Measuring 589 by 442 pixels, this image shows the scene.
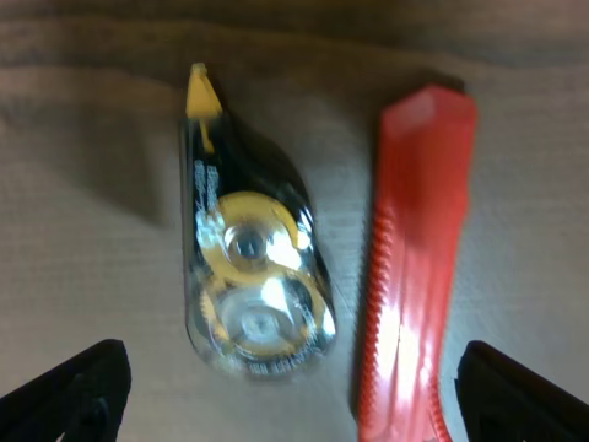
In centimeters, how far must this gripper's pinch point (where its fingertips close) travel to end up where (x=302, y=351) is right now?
3.7

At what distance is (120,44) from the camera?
0.336 ft

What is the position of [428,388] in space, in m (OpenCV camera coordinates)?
(0.046, 0.058, 0.137)

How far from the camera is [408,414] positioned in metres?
0.14

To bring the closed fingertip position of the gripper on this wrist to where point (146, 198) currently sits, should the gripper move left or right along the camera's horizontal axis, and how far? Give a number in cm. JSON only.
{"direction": "left", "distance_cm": 4.3}

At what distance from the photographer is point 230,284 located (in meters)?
0.12

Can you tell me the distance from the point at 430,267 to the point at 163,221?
0.08 m

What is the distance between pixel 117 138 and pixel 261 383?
10.3cm

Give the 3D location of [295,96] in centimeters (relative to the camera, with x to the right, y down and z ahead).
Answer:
(0.0, -3.4, 10.8)

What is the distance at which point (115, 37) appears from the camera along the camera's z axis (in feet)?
0.33

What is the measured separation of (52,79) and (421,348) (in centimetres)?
13.5

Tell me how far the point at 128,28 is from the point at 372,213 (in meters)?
0.08

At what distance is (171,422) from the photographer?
163mm

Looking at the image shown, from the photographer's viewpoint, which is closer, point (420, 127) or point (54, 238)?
point (420, 127)

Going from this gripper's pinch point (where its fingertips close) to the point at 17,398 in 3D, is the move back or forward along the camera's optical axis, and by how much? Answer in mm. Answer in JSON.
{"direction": "back", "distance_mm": 31}

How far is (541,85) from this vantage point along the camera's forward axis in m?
0.11

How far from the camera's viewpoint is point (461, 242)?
0.13 meters

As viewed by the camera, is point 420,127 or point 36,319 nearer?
point 420,127

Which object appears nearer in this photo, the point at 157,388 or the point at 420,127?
the point at 420,127

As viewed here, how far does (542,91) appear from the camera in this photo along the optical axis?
0.11m

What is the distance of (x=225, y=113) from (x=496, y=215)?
8.6 centimetres

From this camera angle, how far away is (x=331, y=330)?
130 mm

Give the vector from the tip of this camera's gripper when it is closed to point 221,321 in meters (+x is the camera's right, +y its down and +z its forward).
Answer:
(-0.021, -0.003, 0.029)

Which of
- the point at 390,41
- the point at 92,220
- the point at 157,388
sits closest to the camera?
the point at 390,41

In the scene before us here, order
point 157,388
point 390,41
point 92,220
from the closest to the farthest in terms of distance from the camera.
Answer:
point 390,41
point 92,220
point 157,388

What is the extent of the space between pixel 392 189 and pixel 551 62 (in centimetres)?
5.2

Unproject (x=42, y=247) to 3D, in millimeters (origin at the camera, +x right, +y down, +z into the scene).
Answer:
(-83, 9, 128)
